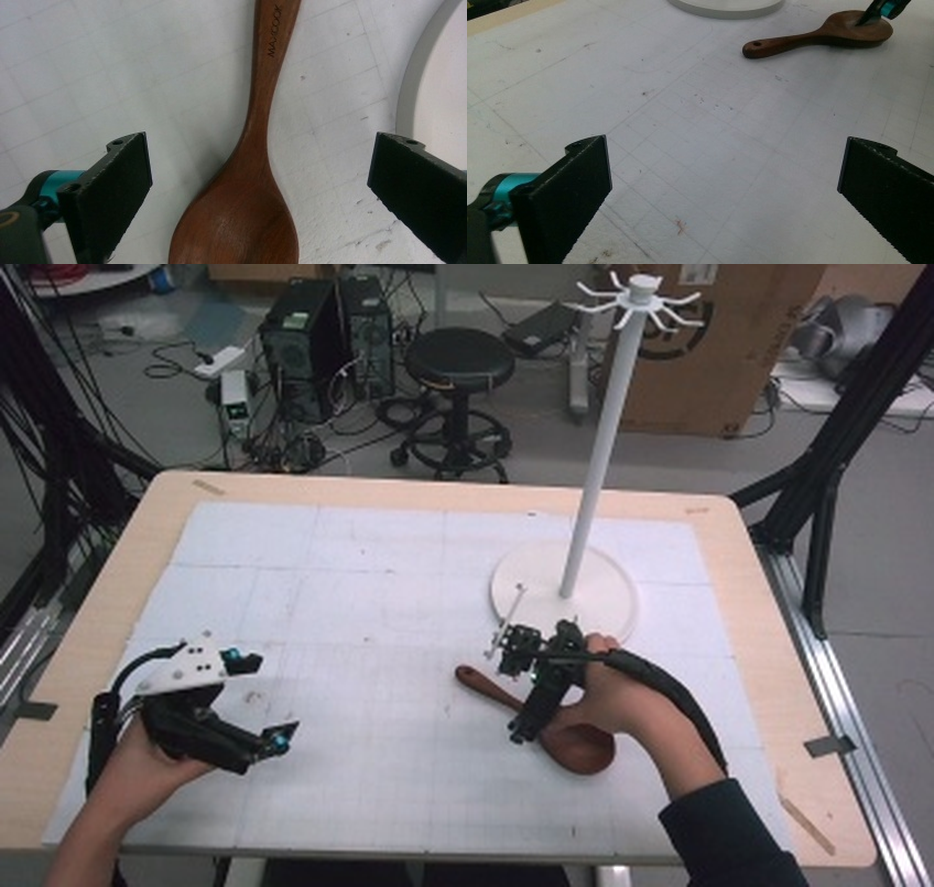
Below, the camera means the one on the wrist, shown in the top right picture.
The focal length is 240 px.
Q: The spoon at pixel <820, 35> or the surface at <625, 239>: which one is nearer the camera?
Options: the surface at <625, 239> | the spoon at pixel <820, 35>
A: the surface at <625, 239>
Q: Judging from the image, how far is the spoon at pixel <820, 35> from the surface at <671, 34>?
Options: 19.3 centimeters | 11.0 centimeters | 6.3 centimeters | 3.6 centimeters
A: 19.3 centimeters
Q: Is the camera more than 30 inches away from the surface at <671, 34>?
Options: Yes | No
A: No
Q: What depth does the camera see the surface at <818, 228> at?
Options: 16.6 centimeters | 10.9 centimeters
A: 16.6 centimeters
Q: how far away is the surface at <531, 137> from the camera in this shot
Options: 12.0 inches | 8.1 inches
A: 8.1 inches
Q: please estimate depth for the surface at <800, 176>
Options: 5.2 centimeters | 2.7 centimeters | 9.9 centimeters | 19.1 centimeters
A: 19.1 centimeters
